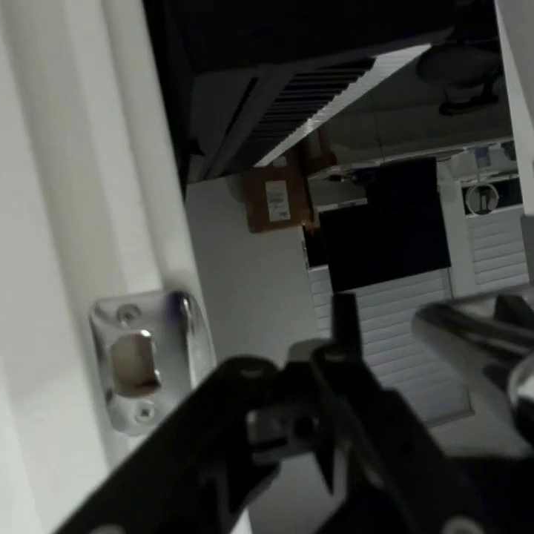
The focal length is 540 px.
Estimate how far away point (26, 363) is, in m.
0.204
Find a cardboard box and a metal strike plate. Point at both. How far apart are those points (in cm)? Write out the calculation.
Cardboard box: pixel (279, 193), depth ≈ 300.7 cm
Metal strike plate: pixel (173, 334), depth ≈ 22.0 cm
Offset across the image ≈ 47.9 cm
Depth offset = 300.7 - 22.0 = 278.7 cm
Total distance = sqrt(offset across the image^2 + depth offset^2) = sqrt(47.9^2 + 278.7^2) = 282.8 cm
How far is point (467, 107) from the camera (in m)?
3.007
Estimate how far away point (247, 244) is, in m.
3.244
